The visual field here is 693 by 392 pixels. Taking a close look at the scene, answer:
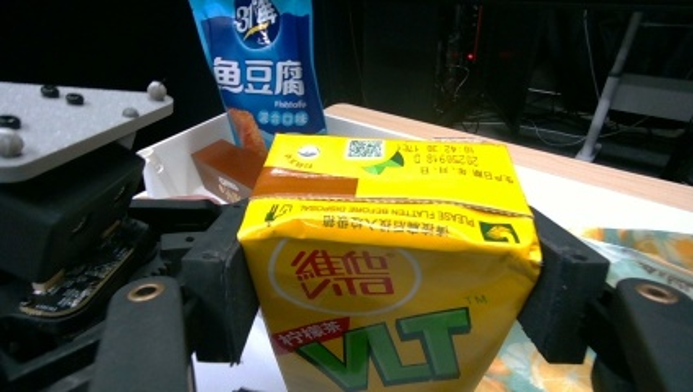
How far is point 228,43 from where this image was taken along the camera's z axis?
39.5 centimetres

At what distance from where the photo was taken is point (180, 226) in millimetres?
157

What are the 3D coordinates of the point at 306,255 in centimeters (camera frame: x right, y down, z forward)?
(-0.7, 1.1, 6.8)

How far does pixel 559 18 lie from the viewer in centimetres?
170.8

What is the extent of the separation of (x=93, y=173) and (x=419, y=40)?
1.587 metres

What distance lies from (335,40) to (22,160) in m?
1.542

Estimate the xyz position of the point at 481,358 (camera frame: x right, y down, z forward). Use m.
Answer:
(0.035, 0.042, 0.090)

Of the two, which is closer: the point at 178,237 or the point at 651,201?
the point at 178,237

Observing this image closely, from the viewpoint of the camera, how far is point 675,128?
1.646 m

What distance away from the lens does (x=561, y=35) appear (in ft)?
5.700

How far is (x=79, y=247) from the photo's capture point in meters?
0.120

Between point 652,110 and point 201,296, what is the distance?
71.44 inches

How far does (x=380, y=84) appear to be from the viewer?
5.433 ft

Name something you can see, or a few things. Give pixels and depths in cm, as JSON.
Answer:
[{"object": "carton", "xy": [393, 245], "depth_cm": 6.5}]

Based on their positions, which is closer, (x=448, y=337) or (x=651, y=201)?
(x=448, y=337)

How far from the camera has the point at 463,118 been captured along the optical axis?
1.983m

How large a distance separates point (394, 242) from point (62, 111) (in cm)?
11.6

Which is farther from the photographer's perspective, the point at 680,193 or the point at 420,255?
the point at 680,193
